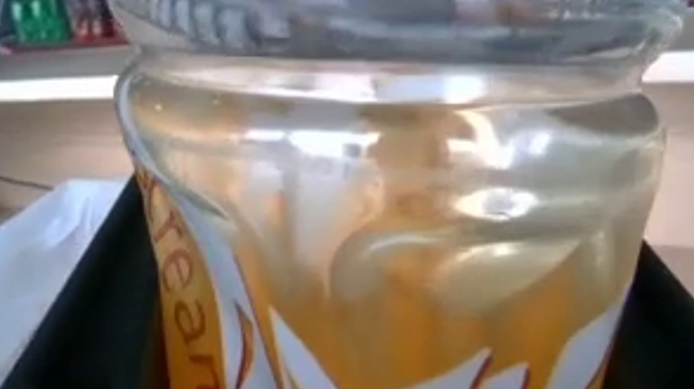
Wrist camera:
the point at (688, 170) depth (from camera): 59 cm
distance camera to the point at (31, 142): 86 cm
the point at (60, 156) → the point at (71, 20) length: 162 cm
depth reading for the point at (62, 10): 231 cm
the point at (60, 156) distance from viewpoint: 85 cm
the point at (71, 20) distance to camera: 231 cm
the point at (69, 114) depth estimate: 82 cm
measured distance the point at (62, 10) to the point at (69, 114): 167 cm
